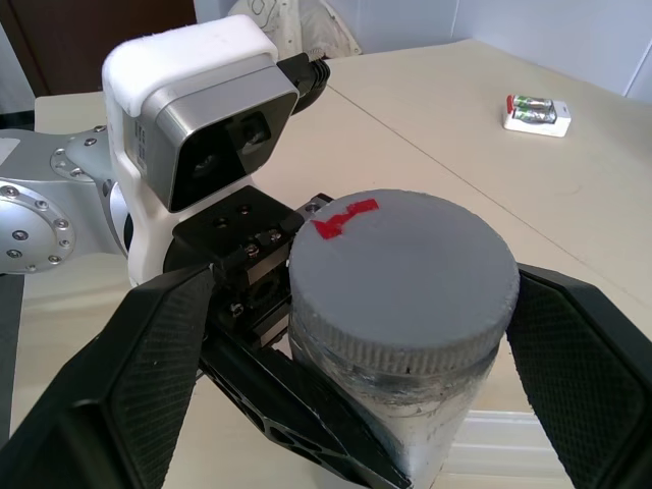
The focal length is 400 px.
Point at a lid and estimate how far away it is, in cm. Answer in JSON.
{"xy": [398, 273], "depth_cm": 8.2}
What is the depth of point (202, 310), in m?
0.089
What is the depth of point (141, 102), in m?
0.091
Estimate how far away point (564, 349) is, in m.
0.072
